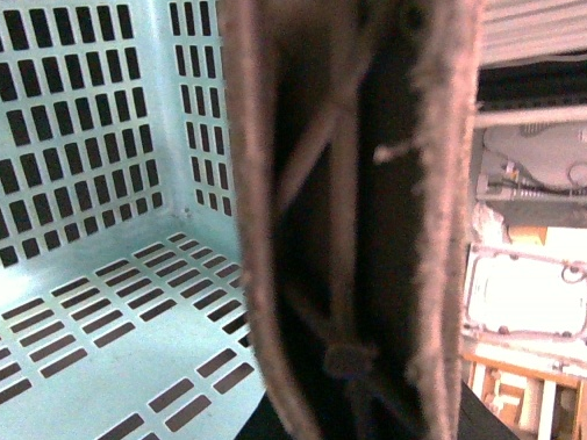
Any idea how far point [14, 279] is from point [207, 56] (m)? Tell me briefly. It comes to 0.191 m.
Any idea how far point [185, 298] is from point [91, 376] (m)? Tell me briefly. It comes to 0.075 m.
Any idea how far point [134, 264] is from point [170, 282] (m)? Tell me briefly. It comes to 0.036 m.
Let me know the depth of point [91, 376]. I need it in m. Tell me briefly. Close to 0.254 m.
How far off is point [207, 56] from whoever took this picture (m)? Tell me briefly. I'd say 0.309 m.
Checking: how far is point [163, 230] from my camera right now (m)? Tell me briefly. Roughly 0.367 m.
Depth to point [185, 298], please. I need it in m. Tell me briefly. About 0.311 m from the camera.
